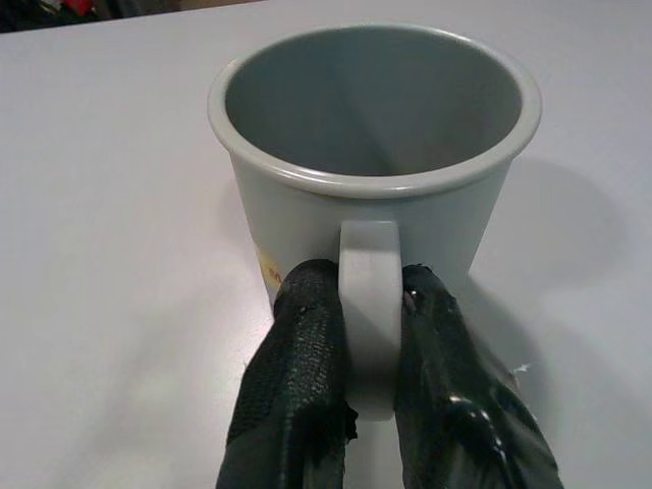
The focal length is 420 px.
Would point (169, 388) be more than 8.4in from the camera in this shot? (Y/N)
N
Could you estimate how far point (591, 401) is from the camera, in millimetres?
141mm
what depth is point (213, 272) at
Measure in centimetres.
18.6cm
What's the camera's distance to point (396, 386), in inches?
2.9in
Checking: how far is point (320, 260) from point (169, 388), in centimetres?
10.2cm
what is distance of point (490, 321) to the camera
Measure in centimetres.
16.5cm
